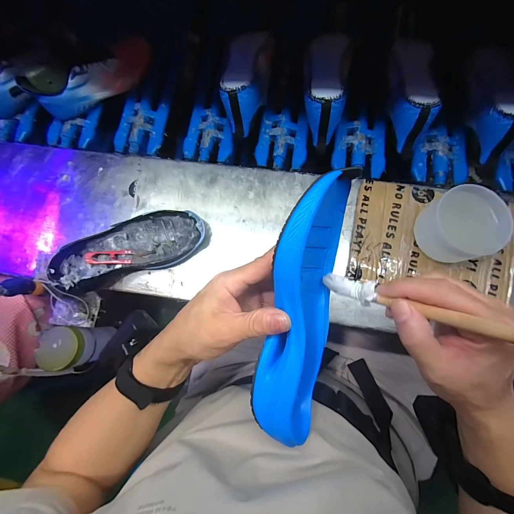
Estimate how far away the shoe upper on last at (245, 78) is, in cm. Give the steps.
Endpoints: (249, 32), (237, 137)
Actual span ≈ 18.6 cm
Span in pixels = √((249 − 237)² + (137 − 32)²) = 106 px
Focal length ≈ 270 px
Depth = focal length × actual span / span in pixels = 270 × 18.6 / 106 = 47.4 cm
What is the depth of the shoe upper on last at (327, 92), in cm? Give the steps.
Endpoints: (327, 34), (320, 151)
Actual span ≈ 20.0 cm
Span in pixels = √((327 − 320)² + (151 − 34)²) = 117 px
Depth = focal length × actual span / span in pixels = 270 × 20.0 / 117 = 46.2 cm
